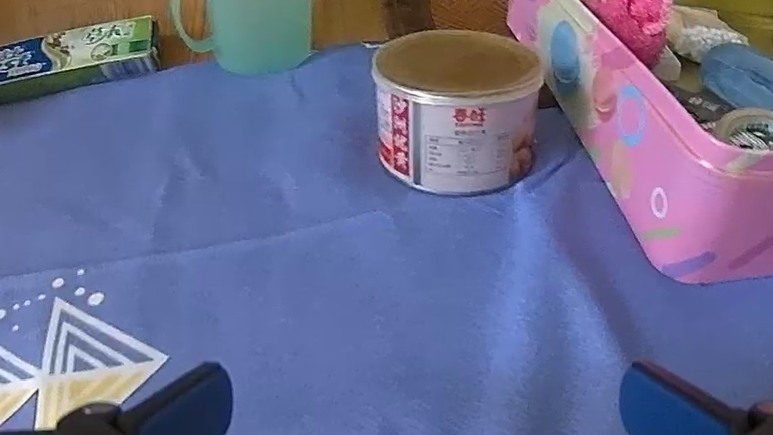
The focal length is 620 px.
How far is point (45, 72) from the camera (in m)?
0.383
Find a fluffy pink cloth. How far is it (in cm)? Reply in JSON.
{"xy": [634, 13], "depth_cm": 33.1}
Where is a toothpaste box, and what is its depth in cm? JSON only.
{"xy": [107, 51], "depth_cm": 39.7}
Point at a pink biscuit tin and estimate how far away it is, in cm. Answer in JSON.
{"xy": [712, 209], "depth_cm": 22.6}
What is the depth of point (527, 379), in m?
0.209
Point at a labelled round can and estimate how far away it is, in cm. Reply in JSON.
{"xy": [458, 96], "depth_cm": 26.6}
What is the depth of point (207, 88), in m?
0.390
